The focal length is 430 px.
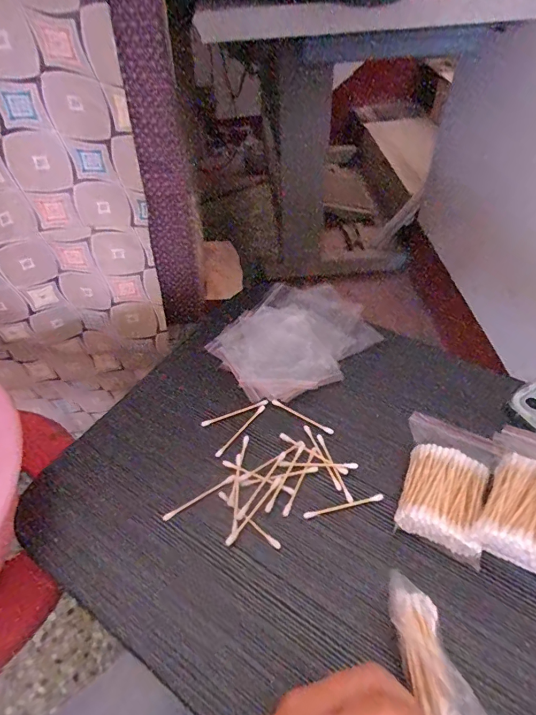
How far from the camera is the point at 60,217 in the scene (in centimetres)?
50.1

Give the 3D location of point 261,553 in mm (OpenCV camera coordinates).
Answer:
(-5, 158, 344)

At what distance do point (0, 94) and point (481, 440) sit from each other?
0.547m

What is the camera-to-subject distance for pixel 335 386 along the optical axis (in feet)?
1.475

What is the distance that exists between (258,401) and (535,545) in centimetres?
25.4

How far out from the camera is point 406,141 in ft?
5.756

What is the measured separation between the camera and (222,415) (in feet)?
1.411

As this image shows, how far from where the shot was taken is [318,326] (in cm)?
49.2

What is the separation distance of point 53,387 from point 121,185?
0.401 m

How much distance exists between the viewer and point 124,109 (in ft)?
1.407

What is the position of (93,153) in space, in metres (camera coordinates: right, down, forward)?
(-0.188, -0.219, 0.460)

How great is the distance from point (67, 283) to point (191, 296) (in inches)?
6.44

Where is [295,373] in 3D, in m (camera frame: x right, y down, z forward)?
(0.028, 0.017, 0.450)

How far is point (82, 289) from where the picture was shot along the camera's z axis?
0.561 meters

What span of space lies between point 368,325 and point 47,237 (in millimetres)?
397

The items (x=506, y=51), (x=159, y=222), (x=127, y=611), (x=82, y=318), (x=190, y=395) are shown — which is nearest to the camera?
(x=127, y=611)

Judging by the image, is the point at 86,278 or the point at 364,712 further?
the point at 86,278

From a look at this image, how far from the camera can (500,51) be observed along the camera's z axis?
754 mm

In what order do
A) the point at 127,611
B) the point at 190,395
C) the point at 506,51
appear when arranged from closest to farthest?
the point at 127,611
the point at 190,395
the point at 506,51

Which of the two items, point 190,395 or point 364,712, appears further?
point 190,395

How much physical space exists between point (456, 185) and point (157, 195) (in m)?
0.771

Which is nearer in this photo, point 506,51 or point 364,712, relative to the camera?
point 364,712

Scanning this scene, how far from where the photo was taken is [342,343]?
1.581ft
